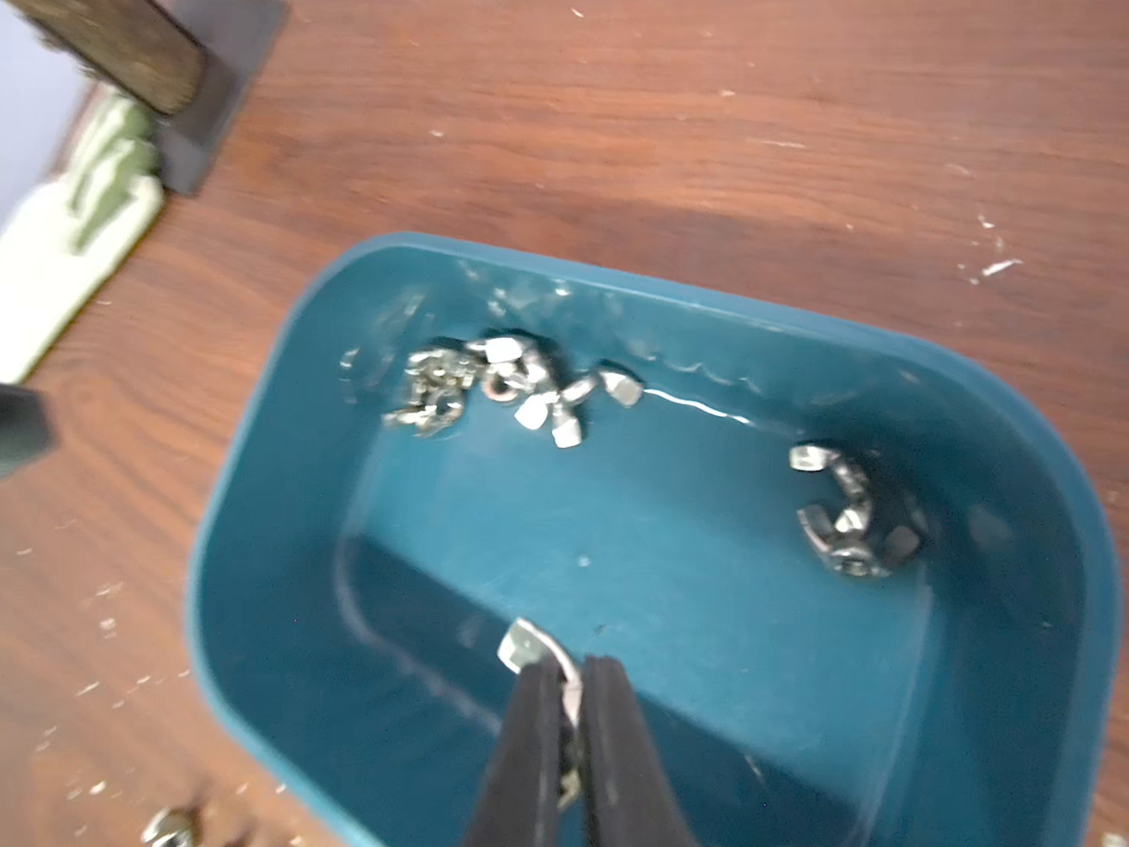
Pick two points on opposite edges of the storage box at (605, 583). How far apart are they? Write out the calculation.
Physical size ≈ 25.0 cm
Edge pixels: (208, 511), (1113, 676)
Size in pixels = √((1113 − 208)² + (676 − 511)²) = 920 px
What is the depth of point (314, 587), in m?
0.22
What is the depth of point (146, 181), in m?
0.37
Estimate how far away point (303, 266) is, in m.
0.31
